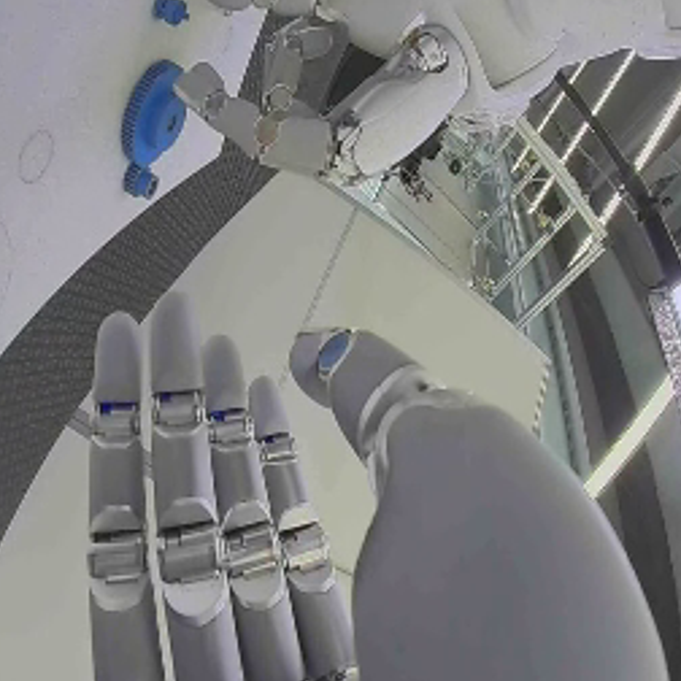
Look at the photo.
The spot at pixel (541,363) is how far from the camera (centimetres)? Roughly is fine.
110 centimetres
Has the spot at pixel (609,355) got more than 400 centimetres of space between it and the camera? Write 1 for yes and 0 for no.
0
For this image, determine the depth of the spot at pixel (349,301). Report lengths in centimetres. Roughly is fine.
99 centimetres
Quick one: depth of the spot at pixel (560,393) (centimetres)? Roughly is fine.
195 centimetres
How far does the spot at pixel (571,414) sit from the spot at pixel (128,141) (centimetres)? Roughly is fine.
216 centimetres
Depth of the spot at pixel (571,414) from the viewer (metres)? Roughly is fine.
1.79 metres
